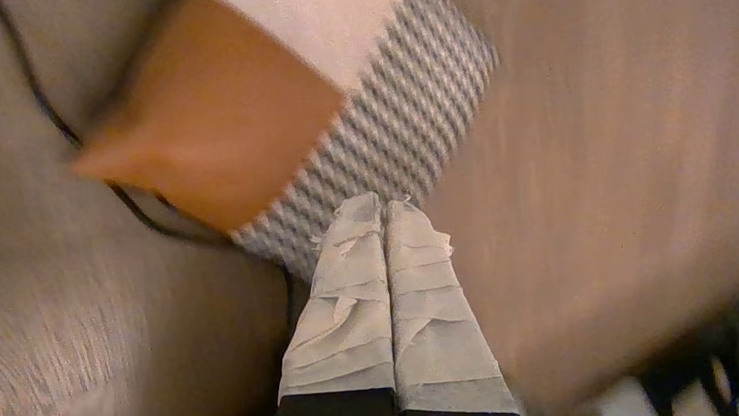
Input: Which is further into the scene, the spot at <526, 352> or the spot at <266, 365>? Answer in a sentence.
Output: When the spot at <526, 352> and the spot at <266, 365> are compared by camera distance, the farther is the spot at <526, 352>.
Input: Do you think the spot at <128, 155> or the spot at <588, 159> is closer to the camera? Answer in a sentence.
Output: Out of the spot at <128, 155> and the spot at <588, 159>, closest to the camera is the spot at <128, 155>.
Input: Range to the spot at <535, 285>? A rough figure will do. Answer in a sentence.
Output: From the lens, the spot at <535, 285> is about 107 cm away.
